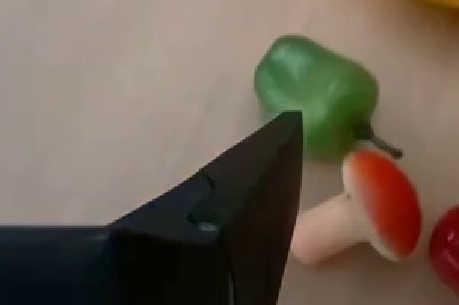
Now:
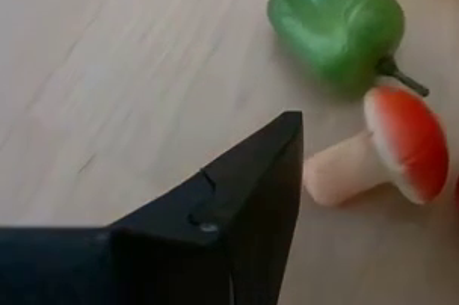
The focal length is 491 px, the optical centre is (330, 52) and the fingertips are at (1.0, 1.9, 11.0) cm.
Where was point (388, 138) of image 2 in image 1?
[365, 198]
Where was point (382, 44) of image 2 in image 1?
[359, 112]
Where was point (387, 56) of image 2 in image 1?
[363, 122]
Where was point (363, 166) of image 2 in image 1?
[341, 226]
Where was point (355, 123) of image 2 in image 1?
[334, 185]
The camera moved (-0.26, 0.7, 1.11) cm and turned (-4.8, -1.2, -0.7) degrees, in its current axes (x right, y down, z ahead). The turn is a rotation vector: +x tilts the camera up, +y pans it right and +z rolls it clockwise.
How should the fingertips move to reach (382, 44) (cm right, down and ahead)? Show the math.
In image 1: (359, 112)
Lens distortion: small
Corrected for the turn = (359, 112) rotated by (4.8, 1.2, 0.7) degrees = (369, 71)
Disparity in y = 71 - 44 = 27 px
Pixels from centre = 71 - 52 = 19 px
Depth = (focal length * move down - pixels from centre * move ahead) / disparity = (491 * 0.7 - 19 * 1.11) / 27 = (343.7 - 21.09) / 27 = 322.61 / 27 = 11.9 cm
Right of the camera = (x - centre x) * depth / focal length = (382 - 330) * 11.9 / 491 = 1.3 cm
Down from the camera = (y - centre y) * depth / focal length = (44 - 52) * 11.9 / 491 = -0.2 cm
Offset = (right, down, depth) - fingertips = (1.3, -0.2, 11.9) - (1.0, 1.9, 11.0) = (0.3, -2.1, 0.9) cm
Between the fingers? no
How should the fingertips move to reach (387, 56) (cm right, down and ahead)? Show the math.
In image 1: (363, 122)
Lens distortion: small
Corrected for the turn = (363, 122) rotated by (4.8, 1.2, 0.7) degrees = (372, 81)
Disparity in y = 81 - 56 = 25 px
Pixels from centre = 81 - 52 = 29 px
Depth = (focal length * move down - pixels from centre * move ahead) / disparity = (491 * 0.7 - 29 * 1.11) / 25 = (343.7 - 32.19) / 25 = 311.51 / 25 = 12.5 cm
Right of the camera = (x - centre x) * depth / focal length = (387 - 330) * 12.5 / 491 = 1.5 cm
Down from the camera = (y - centre y) * depth / focal length = (56 - 52) * 12.5 / 491 = 0.1 cm
Offset = (right, down, depth) - fingertips = (1.5, 0.1, 12.5) - (1.0, 1.9, 11.0) = (0.5, -1.8, 1.5) cm
Between the fingers? no
